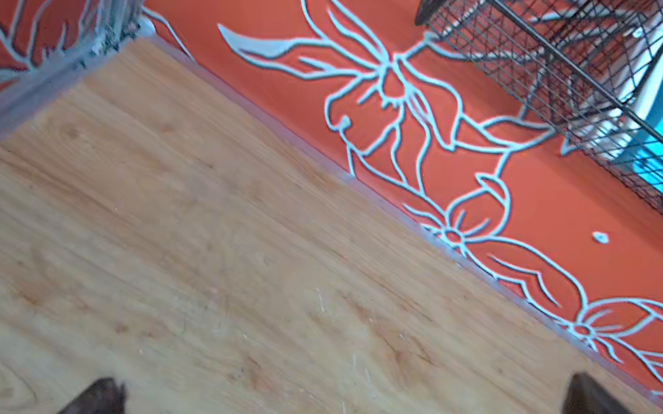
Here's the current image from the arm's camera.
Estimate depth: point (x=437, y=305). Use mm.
Approx. 544 millimeters.
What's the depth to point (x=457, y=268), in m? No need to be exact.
Approx. 0.59 meters.
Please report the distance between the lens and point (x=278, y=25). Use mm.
Approx. 487 millimeters.
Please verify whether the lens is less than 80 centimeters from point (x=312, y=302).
Yes.
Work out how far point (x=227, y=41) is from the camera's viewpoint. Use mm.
Approx. 522 millimeters.
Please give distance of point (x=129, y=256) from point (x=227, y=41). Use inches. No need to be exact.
Approx. 10 inches.
